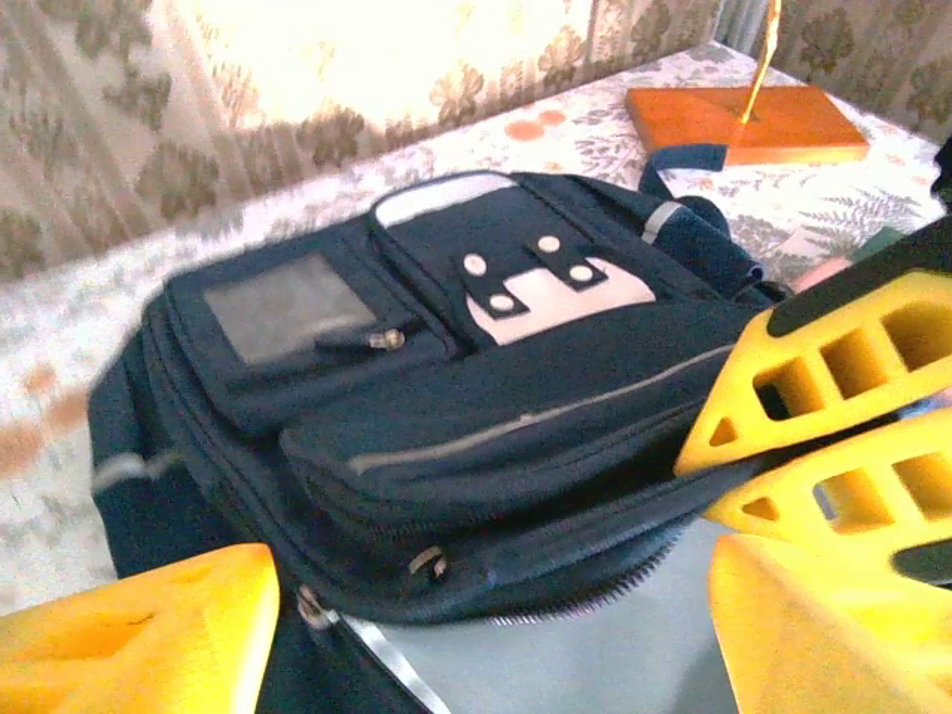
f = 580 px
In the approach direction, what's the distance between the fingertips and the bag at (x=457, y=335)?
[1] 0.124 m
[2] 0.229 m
2
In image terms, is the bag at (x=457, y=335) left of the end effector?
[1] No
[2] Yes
2
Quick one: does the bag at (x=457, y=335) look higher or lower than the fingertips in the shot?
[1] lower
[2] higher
2
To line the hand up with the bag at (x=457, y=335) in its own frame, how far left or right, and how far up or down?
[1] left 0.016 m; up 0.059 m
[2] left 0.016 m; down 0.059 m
2
